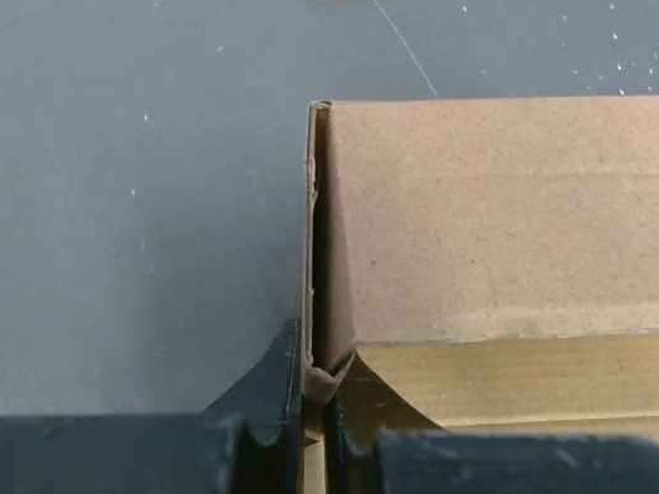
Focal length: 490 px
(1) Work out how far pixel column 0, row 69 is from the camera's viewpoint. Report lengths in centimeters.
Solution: Roughly 16.5 centimeters from the viewpoint.
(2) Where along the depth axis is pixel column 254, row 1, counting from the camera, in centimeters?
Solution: It's about 19.2 centimeters away.
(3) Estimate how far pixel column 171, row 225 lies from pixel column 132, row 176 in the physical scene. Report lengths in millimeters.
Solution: approx 22 millimeters
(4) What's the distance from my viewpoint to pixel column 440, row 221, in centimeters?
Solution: Estimated at 7.7 centimeters.
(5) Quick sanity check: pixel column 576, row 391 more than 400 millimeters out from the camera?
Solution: no
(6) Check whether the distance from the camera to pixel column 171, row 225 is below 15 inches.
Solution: yes
